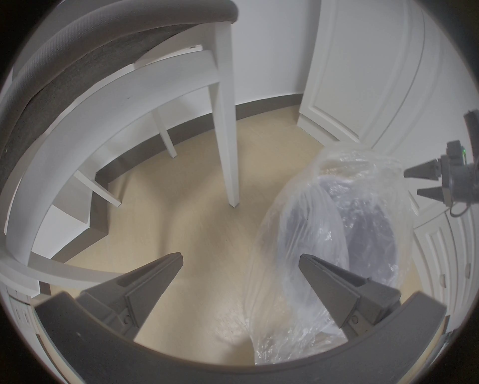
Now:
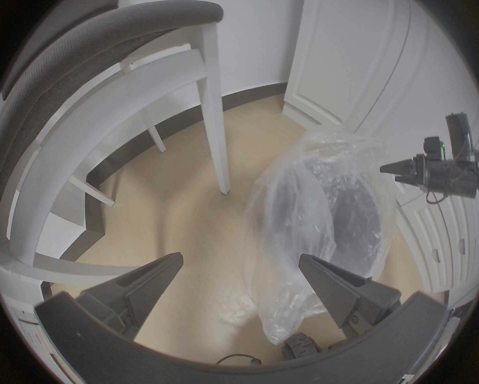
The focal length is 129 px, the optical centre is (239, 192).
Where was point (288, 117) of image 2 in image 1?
[303, 130]
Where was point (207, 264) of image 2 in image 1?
[208, 278]
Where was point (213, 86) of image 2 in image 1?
[225, 93]
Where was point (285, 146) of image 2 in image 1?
[298, 159]
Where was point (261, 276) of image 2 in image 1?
[263, 297]
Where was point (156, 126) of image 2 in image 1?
[168, 130]
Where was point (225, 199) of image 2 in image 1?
[232, 212]
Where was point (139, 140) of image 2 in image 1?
[151, 143]
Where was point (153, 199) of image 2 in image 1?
[159, 204]
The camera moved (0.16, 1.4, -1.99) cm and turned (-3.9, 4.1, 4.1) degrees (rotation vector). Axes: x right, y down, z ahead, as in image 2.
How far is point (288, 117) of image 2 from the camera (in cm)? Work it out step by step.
Match in image 1: (303, 130)
Lens distortion: too large to triangulate
Depth by eye ~ 65.0 cm
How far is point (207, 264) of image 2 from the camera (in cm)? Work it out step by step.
Match in image 1: (208, 278)
Lens distortion: too large to triangulate
Depth by eye ~ 34.0 cm
